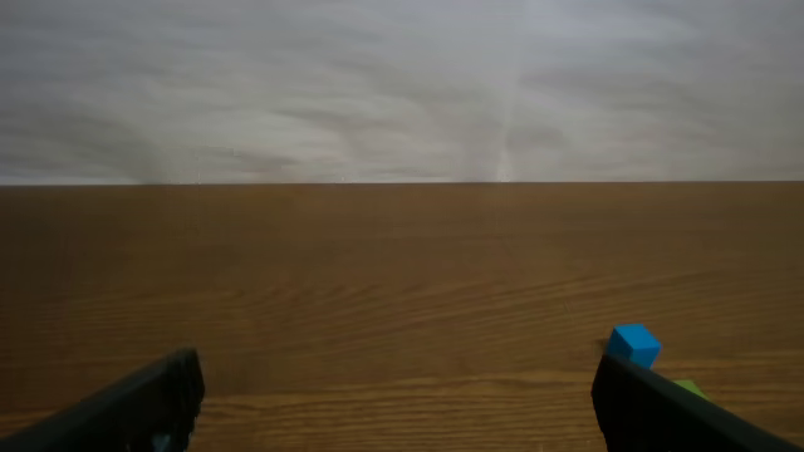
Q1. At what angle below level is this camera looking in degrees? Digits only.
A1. 29

